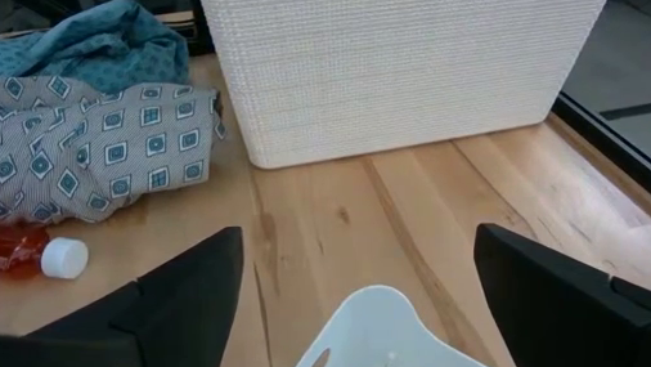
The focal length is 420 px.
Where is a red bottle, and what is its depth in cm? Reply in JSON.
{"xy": [13, 251], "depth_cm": 32.2}
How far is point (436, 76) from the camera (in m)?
0.388
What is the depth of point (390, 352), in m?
0.257
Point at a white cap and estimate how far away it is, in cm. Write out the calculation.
Pixel: (64, 258)
Opposite edges: (62, 277), (66, 238)
Apparent size = √((66 - 62)² + (277 - 238)²) = 39 px
True size ≈ 2.9 cm
Distance = focal length · true size / apparent size = 420 · 2.9 / 39 = 31.2 cm
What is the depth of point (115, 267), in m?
0.337
